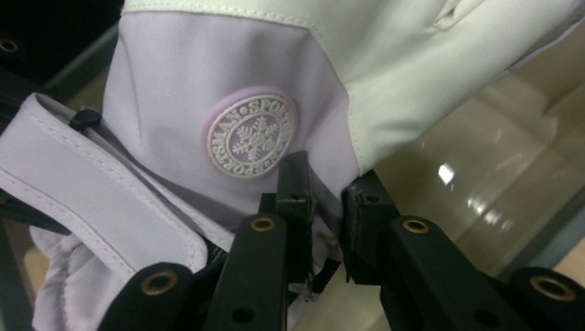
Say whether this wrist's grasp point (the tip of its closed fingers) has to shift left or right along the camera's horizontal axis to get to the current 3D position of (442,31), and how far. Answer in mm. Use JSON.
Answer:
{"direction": "right", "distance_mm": 31}

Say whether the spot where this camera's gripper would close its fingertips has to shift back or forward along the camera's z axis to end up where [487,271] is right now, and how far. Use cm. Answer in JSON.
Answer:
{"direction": "forward", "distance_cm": 4.0}

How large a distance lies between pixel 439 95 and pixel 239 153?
0.200ft

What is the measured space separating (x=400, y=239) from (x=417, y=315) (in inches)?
0.61

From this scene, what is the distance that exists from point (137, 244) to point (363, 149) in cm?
7.2

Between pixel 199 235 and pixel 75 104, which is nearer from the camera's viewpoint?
pixel 199 235

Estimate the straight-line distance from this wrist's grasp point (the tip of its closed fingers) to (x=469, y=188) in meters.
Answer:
0.10

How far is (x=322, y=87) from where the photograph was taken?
3.52 inches

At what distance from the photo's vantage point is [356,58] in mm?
85

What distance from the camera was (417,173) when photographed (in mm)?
176

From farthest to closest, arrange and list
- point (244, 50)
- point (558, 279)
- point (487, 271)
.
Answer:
point (487, 271) → point (244, 50) → point (558, 279)

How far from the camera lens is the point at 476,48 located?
0.257 ft

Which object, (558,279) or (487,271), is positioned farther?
(487,271)

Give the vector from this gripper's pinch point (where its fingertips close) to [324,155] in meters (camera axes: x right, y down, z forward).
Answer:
(0.001, -0.010, -0.018)

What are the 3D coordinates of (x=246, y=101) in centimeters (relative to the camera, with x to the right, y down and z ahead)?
(-1.3, -1.8, 8.5)

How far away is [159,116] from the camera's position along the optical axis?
0.08 m

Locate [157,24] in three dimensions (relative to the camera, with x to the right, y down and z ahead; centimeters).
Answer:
(-3.3, -3.5, 7.4)

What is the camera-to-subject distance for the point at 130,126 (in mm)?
88

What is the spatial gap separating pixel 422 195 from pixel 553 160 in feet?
0.24

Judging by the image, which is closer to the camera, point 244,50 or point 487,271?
point 244,50

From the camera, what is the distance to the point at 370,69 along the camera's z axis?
8.7 cm

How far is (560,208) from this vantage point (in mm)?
154

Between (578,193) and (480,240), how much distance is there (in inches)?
2.17

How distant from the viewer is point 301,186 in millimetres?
82

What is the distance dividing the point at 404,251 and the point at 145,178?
7.5 cm

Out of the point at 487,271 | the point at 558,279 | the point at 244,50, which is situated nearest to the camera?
the point at 558,279

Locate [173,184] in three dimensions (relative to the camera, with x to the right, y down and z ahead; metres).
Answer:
(-0.037, 0.006, 0.094)
